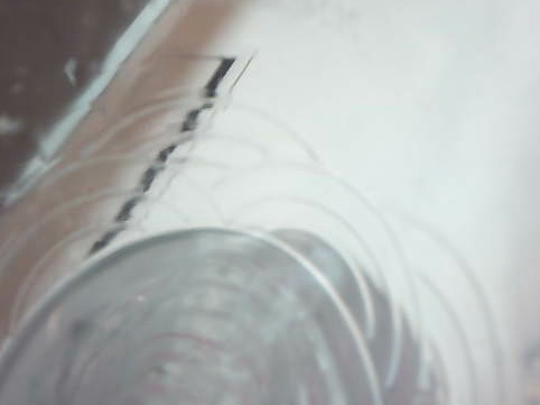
### i need the depth for the spot at 431,88
Measure in inches. Reply in plain English.
The depth is 10.3 inches.

### i need the depth for the spot at 357,10
Measure in inches. Reply in plain English.
The depth is 12.9 inches.

### i need the depth for the spot at 476,165
Measure in inches. Reply in plain English.
The depth is 8.8 inches.

### i need the depth for the spot at 506,239
Measure in inches. Reply in plain English.
The depth is 7.9 inches.

### i need the depth for the spot at 530,45
Measure in inches. Reply in plain English.
The depth is 9.6 inches.

